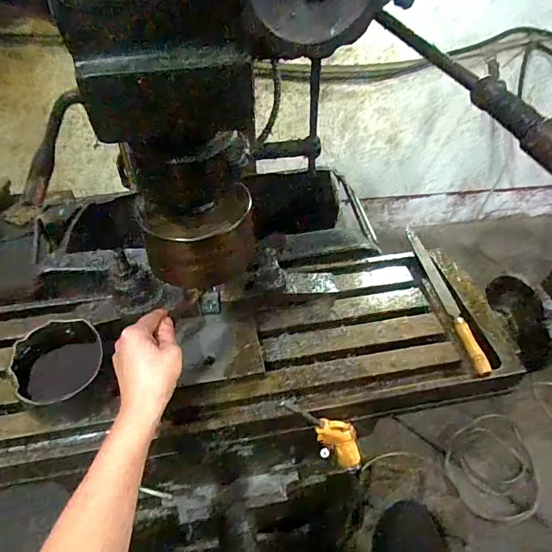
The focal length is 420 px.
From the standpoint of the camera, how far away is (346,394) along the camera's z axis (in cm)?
54.4

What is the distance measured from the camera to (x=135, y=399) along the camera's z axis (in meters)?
0.390

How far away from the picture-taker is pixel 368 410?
0.554m

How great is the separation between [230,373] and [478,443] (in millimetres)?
1158

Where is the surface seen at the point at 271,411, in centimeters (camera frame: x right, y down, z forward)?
(-0.6, 16.0, 49.9)

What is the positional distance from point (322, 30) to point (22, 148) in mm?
1659

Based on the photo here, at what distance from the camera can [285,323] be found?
585 mm

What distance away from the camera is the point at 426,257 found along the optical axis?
674 mm

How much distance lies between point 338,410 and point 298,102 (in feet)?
4.280

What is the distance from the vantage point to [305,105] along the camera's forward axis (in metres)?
1.576

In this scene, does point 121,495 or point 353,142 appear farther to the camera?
point 353,142

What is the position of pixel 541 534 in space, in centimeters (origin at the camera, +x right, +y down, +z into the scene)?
(76.5, 74.4, 121.6)

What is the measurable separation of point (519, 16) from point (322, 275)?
1.779 meters

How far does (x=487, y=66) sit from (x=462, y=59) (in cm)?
10.2

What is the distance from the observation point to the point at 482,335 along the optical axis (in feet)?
1.926

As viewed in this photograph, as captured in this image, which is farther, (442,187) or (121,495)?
(442,187)

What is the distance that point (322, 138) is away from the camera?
5.896 ft

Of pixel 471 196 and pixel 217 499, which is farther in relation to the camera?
pixel 471 196

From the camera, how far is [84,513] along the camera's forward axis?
12.52 inches

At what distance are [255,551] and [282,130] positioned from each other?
4.728ft

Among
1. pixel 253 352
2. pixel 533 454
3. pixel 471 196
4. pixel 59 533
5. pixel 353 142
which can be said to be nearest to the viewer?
pixel 59 533

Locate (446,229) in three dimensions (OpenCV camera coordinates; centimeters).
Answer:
(86.5, -23.8, 214.5)

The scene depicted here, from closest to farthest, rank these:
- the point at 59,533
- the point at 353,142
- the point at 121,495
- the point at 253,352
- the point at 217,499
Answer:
the point at 59,533
the point at 121,495
the point at 253,352
the point at 217,499
the point at 353,142
